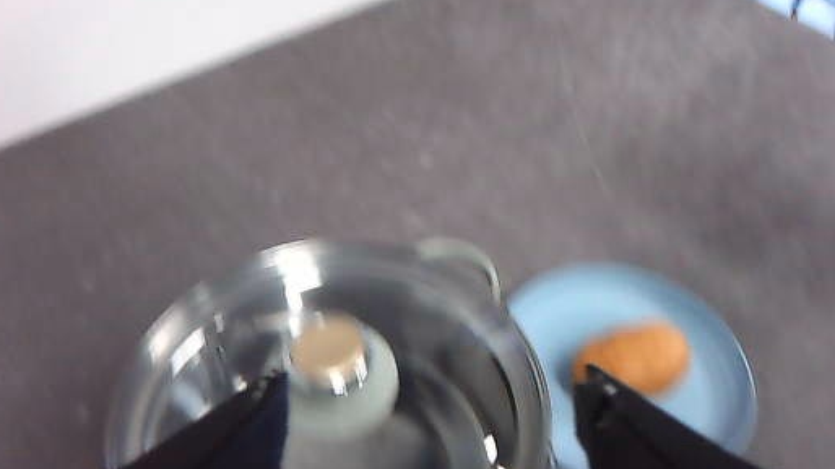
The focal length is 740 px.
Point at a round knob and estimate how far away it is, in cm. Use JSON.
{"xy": [328, 351], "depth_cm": 37.4}
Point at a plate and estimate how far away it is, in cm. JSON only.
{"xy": [577, 302], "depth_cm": 63.0}
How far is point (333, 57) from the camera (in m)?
0.878
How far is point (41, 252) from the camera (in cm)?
65.4
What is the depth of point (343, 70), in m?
0.860
